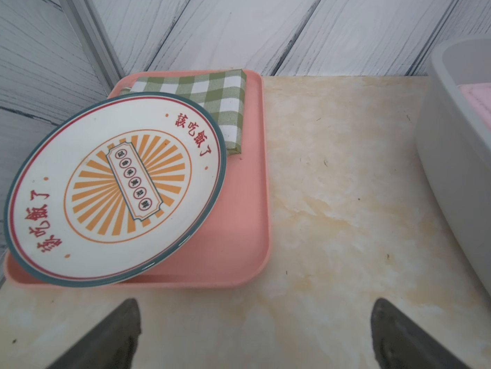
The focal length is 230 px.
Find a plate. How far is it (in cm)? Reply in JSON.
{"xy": [116, 186], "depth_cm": 23.0}
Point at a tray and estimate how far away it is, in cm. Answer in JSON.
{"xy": [231, 240], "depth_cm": 20.4}
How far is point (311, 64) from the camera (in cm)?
38.1
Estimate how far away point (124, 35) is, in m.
0.367
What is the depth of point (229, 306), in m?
0.175
